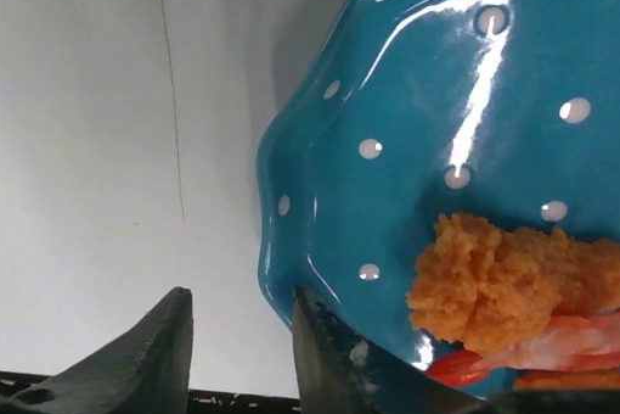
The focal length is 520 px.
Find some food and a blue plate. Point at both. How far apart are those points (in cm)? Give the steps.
Food: pixel (502, 279), depth ≈ 14.5 cm
Blue plate: pixel (524, 95), depth ≈ 15.2 cm
Difference in the image plane ≈ 5.4 cm
Depth difference = 15.2 - 14.5 = 0.7 cm
Distance = √(difference in the image plane² + depth difference²) = √(5.4² + 0.7²) = 5.4 cm
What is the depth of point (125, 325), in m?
0.24
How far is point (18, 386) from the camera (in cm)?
28.1
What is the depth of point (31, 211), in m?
0.22
